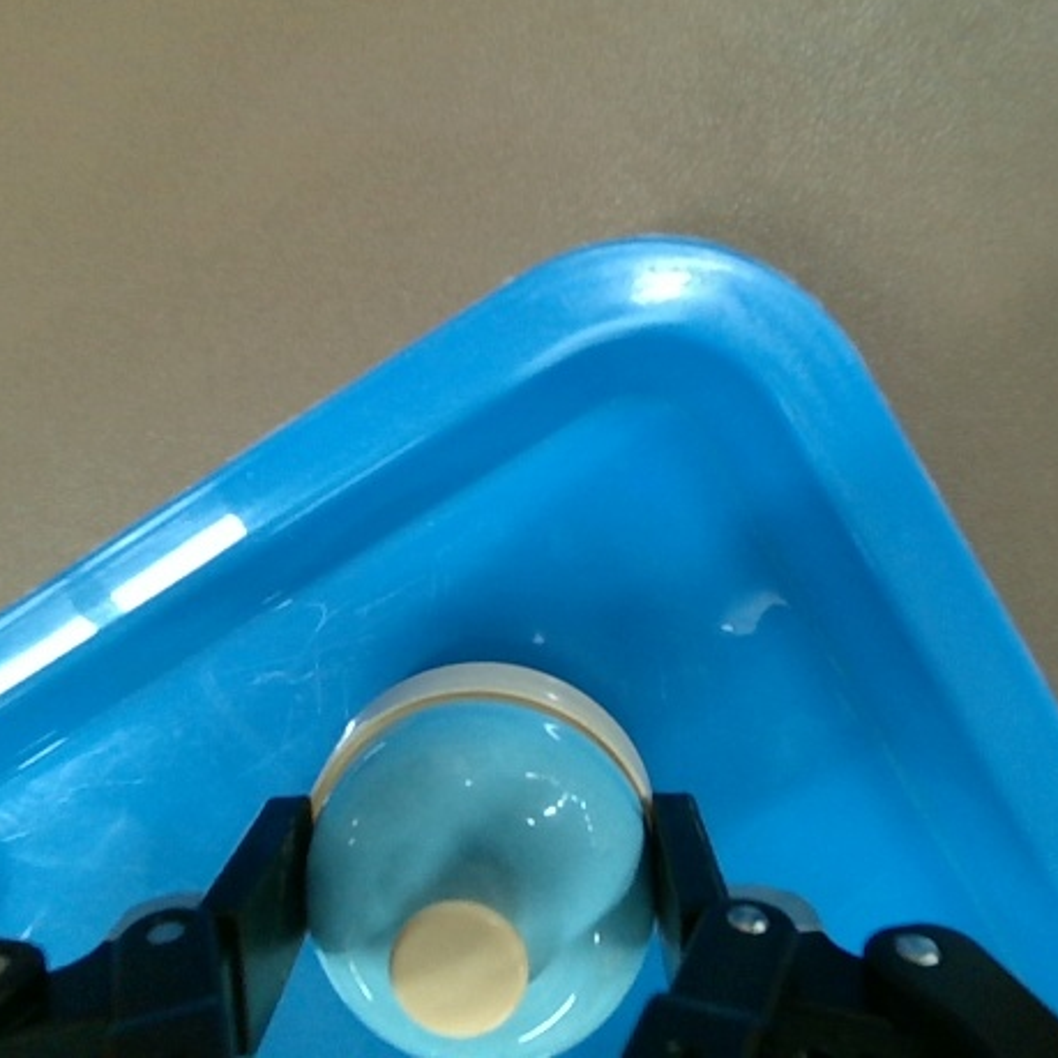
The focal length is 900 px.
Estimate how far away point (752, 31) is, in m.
0.158
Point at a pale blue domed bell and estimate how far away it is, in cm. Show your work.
Pixel: (487, 817)
Edge pixels: (310, 859), (644, 859)
Apparent size = 644 - 310 = 334 px
Actual size ≈ 5.2 cm
Depth = focal length * actual size / apparent size = 900 * 5.2 / 334 = 14.0 cm
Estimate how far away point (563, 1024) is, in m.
0.134
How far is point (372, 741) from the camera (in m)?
0.147
